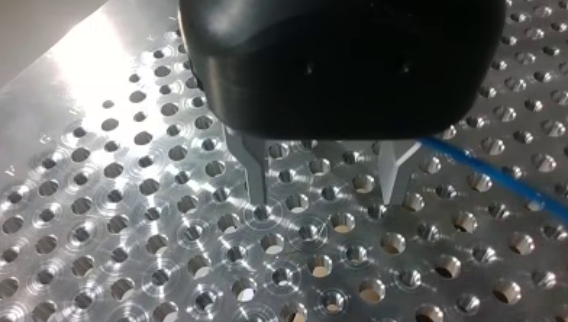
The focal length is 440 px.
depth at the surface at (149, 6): 26.8 centimetres
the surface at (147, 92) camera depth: 22.4 centimetres
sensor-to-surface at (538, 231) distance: 15.9 centimetres
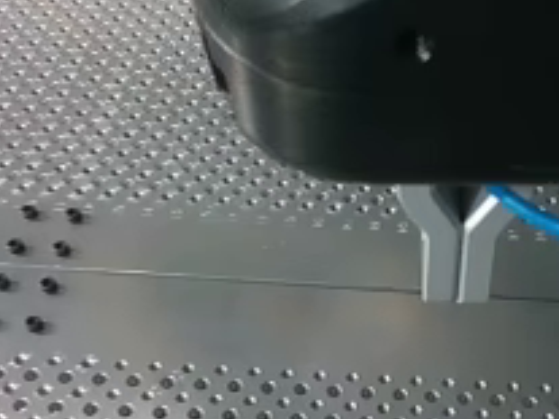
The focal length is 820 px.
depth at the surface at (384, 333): 51.7 centimetres
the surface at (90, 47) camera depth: 71.9 centimetres
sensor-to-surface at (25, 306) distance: 54.3 centimetres
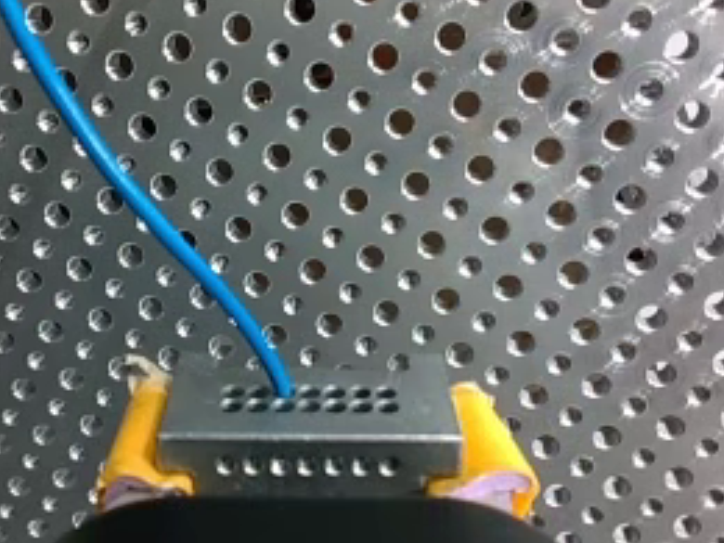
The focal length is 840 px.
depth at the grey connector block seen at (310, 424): 11.0 centimetres
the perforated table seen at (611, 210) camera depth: 26.1 centimetres
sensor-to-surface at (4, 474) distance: 32.0 centimetres
